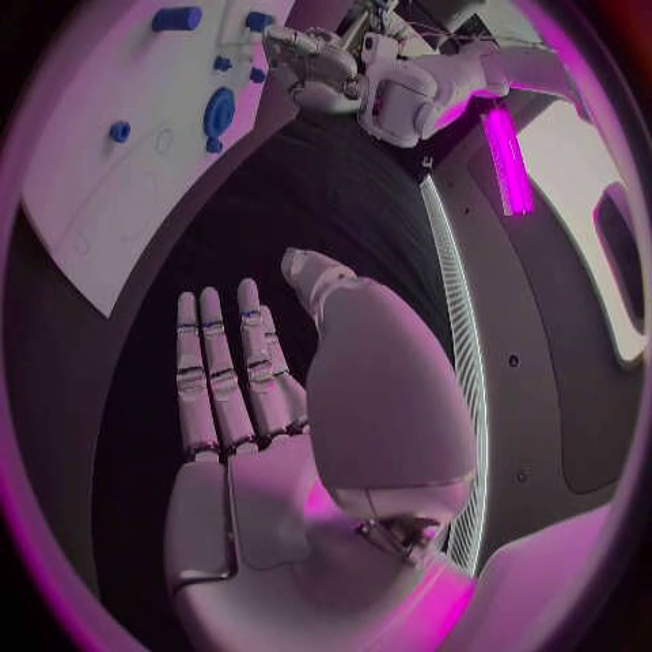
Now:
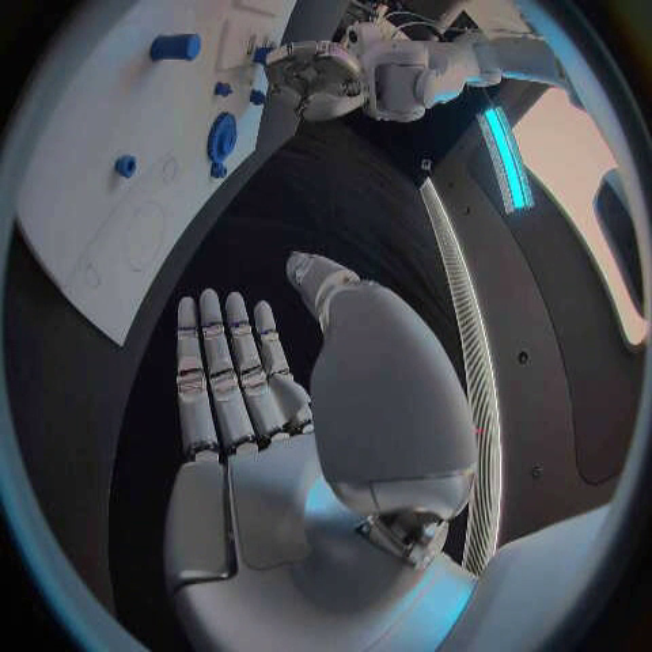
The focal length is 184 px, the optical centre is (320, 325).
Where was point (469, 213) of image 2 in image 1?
[467, 214]
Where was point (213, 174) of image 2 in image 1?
[209, 149]
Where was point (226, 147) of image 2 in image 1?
[222, 123]
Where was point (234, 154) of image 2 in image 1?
[231, 130]
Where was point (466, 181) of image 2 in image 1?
[467, 183]
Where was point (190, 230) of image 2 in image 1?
[183, 204]
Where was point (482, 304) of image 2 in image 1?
[476, 306]
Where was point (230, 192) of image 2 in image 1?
[226, 168]
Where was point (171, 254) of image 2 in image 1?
[162, 227]
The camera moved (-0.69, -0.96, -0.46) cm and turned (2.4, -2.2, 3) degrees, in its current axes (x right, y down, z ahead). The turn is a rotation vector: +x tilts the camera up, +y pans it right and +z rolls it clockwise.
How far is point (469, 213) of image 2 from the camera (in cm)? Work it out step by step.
Same point in image 1: (467, 214)
Lens distortion: too large to triangulate
Depth ≈ 156.5 cm
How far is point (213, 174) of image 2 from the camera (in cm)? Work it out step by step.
Same point in image 1: (209, 149)
Lens distortion: too large to triangulate
Depth ≈ 20.9 cm
